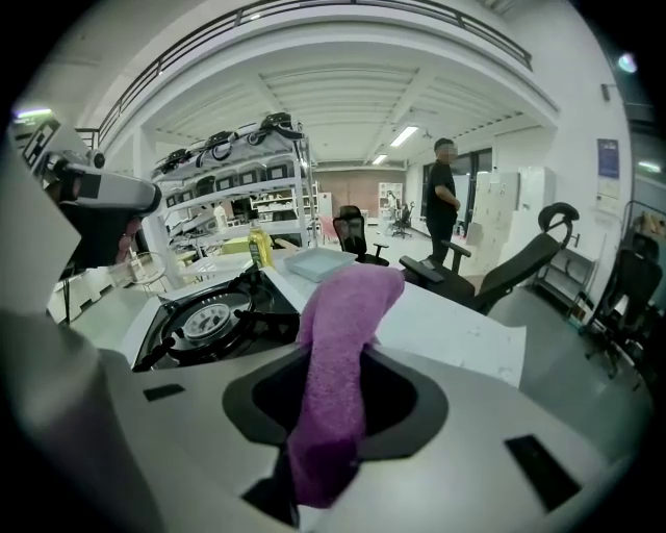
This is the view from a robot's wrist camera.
more remote of the point at (447, 348) and the point at (331, 135):
the point at (331, 135)
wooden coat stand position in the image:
wooden coat stand not found
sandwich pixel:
not in frame
depth reading for the stove:
0.18 m
